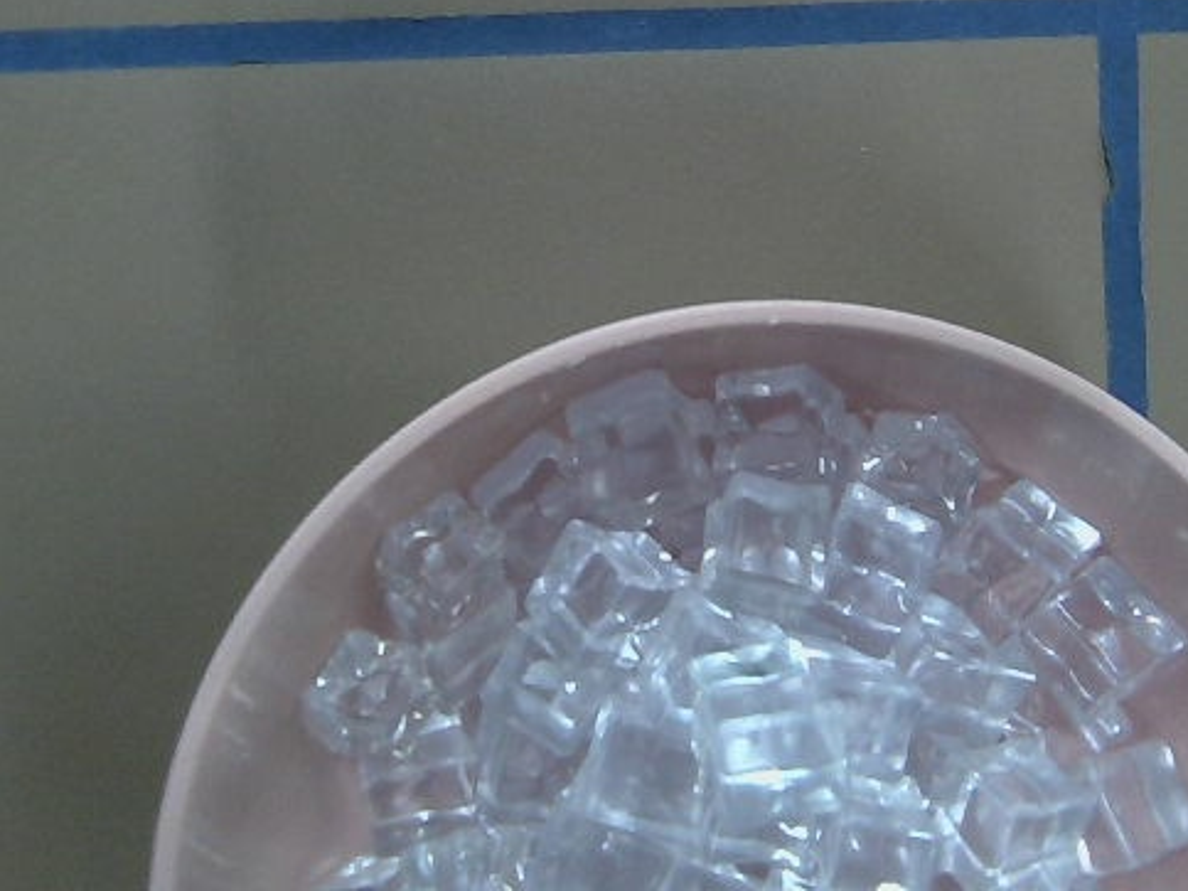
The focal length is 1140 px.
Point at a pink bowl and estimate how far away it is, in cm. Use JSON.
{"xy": [261, 811], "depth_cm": 20.8}
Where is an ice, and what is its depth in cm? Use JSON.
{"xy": [1021, 547], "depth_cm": 23.0}
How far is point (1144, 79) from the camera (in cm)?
28.2
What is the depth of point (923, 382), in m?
0.217
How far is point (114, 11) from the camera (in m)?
0.271
